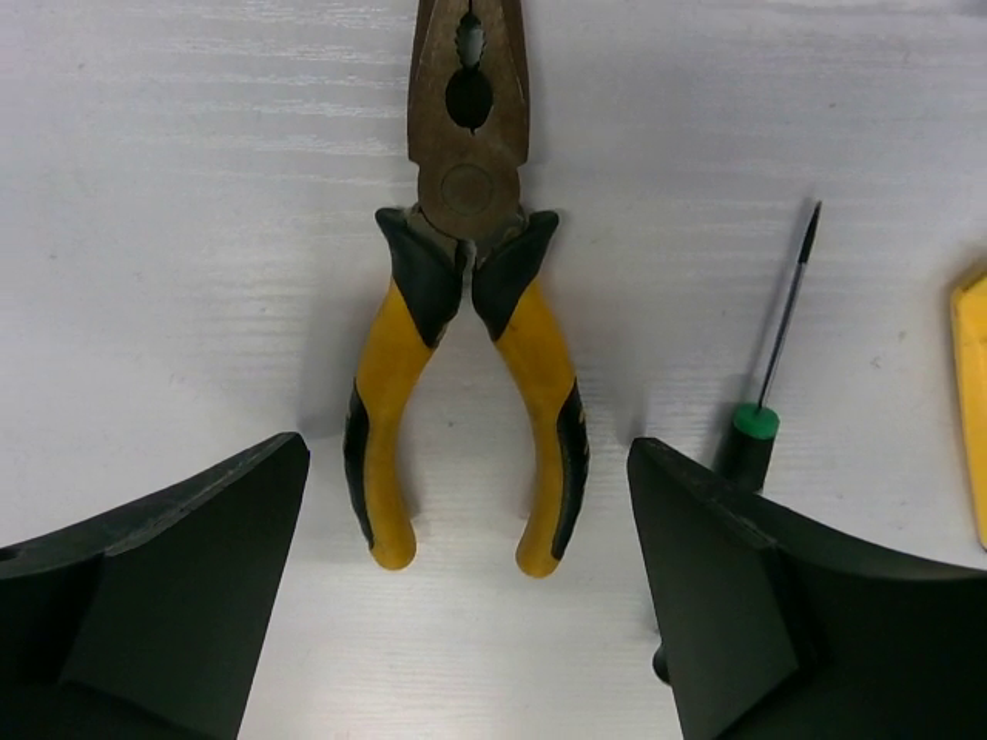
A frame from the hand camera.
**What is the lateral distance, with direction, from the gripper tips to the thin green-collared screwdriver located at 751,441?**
right by 2.6 inches

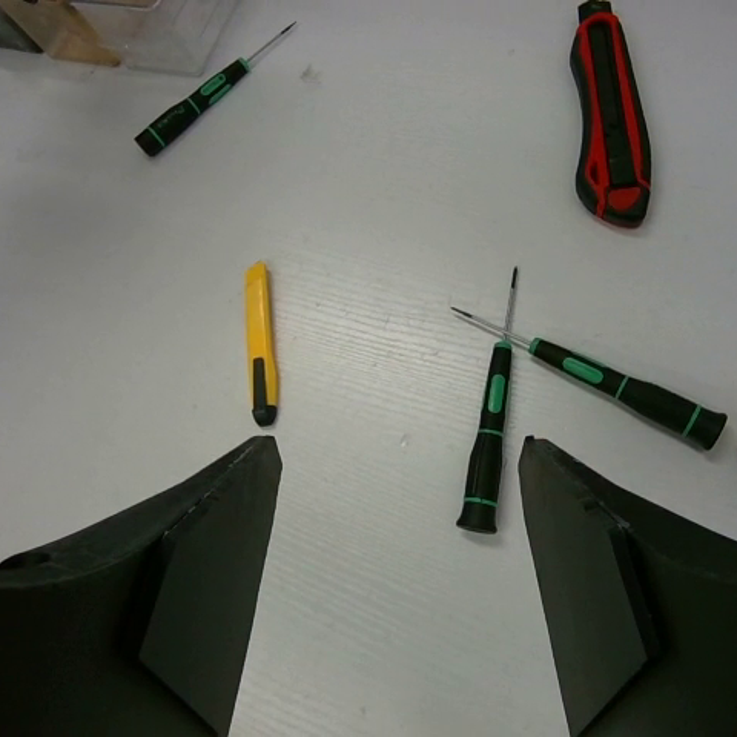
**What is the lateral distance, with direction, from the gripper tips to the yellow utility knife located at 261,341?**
left by 3.1 inches

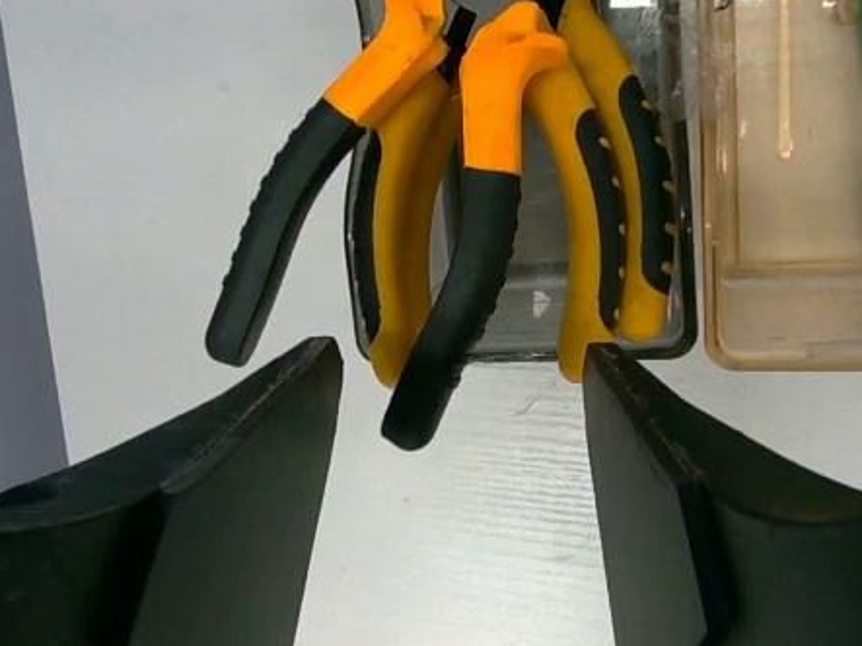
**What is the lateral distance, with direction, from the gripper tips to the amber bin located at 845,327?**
right by 3.4 inches

